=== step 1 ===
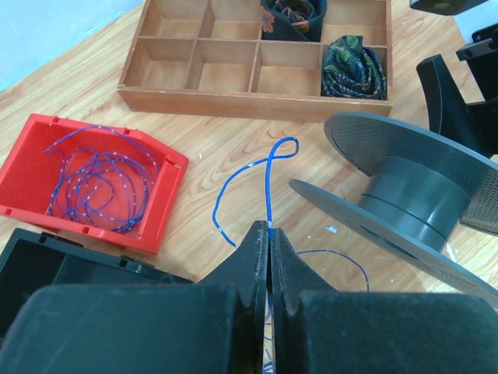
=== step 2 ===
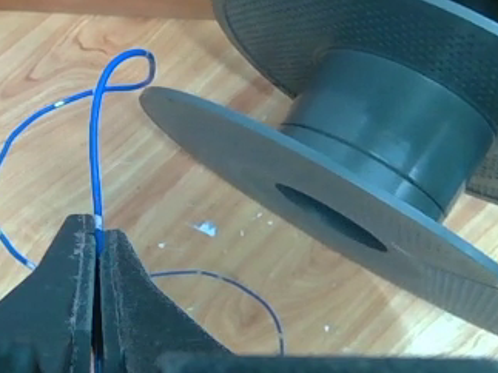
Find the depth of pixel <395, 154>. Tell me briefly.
Approximately 24.1 cm.

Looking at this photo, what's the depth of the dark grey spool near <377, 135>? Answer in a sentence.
Its depth is about 24.2 cm.

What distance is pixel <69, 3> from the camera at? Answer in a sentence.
I'd say 42.1 cm.

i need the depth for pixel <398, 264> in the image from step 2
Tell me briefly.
About 27.4 cm from the camera.

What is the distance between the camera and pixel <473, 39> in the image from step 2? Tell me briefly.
21.9 cm, roughly.

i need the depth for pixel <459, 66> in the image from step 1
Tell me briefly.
About 45.1 cm.

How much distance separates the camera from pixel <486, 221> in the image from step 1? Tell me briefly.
About 24.5 cm from the camera.

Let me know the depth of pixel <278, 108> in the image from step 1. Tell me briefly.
42.7 cm or so.

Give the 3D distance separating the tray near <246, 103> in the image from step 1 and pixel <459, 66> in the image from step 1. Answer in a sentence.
The distance is about 30.6 cm.

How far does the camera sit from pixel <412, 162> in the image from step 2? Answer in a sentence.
It's roughly 24.3 cm from the lens.

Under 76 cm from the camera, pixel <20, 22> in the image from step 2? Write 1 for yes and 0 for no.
1

